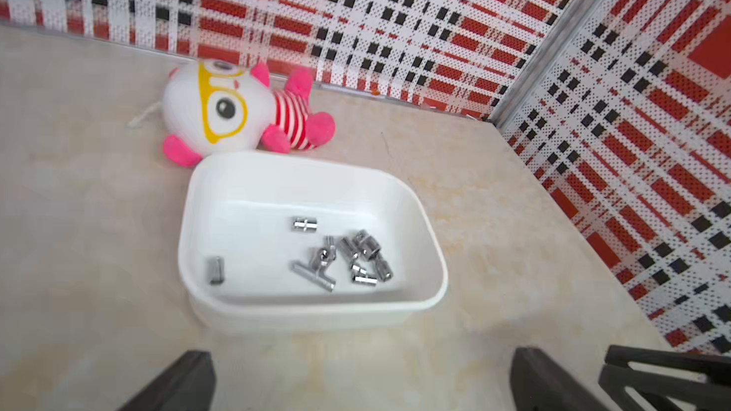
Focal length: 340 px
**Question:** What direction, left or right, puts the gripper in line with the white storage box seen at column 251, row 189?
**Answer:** left

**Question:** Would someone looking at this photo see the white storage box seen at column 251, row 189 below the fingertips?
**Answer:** no

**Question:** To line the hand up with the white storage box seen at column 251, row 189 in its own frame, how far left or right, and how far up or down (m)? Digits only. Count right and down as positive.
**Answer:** -0.119, 0.090

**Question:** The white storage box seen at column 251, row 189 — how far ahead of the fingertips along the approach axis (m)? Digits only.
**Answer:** 0.261

